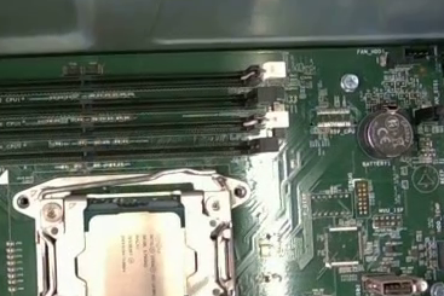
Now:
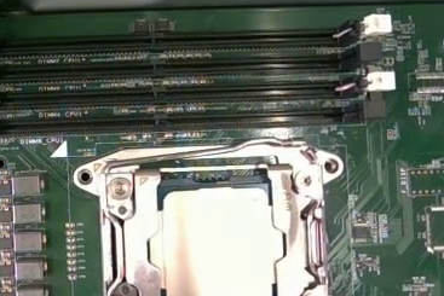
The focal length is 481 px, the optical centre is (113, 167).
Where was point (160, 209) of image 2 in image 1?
[86, 230]
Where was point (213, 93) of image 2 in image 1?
[135, 128]
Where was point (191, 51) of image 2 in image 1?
[117, 91]
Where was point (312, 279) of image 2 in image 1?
[221, 291]
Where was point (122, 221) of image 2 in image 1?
[54, 240]
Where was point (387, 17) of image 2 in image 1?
[282, 64]
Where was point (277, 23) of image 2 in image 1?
[192, 66]
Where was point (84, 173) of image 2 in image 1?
[22, 198]
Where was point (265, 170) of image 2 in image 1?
[179, 196]
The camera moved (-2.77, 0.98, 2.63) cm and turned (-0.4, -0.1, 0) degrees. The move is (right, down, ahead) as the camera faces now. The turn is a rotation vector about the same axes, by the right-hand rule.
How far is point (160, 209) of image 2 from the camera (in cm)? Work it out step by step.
In image 1: (86, 230)
Lens distortion: small
Without the rotation = (86, 230) rotated by (0.4, 0.1, 0) degrees = (87, 227)
Parallax in x = 87 − 160 = -73 px
Pixels from centre = 87 − 113 = -26 px
Depth = (focal length × move right − pixels from centre × move ahead) ÷ parallax = (481 × (-2.77) − (-26) × 2.63) ÷ (-73) = (-1332.37 − (-68.38)) ÷ (-73) = -1263.99 ÷ (-73) = 17.3 cm
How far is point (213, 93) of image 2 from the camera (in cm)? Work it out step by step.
In image 1: (135, 128)
Lens distortion: small
Without the rotation = (135, 128) rotated by (0.4, 0.1, 0) degrees = (136, 125)
Parallax in x = 136 − 213 = -77 px
Pixels from centre = 136 − 113 = 23 px
Depth = (focal length × move right − pixels from centre × move ahead) ÷ parallax = (481 × (-2.77) − 23 × 2.63) ÷ (-77) = (-1332.37 − 60.49) ÷ (-77) = -1392.86 ÷ (-77) = 18.1 cm
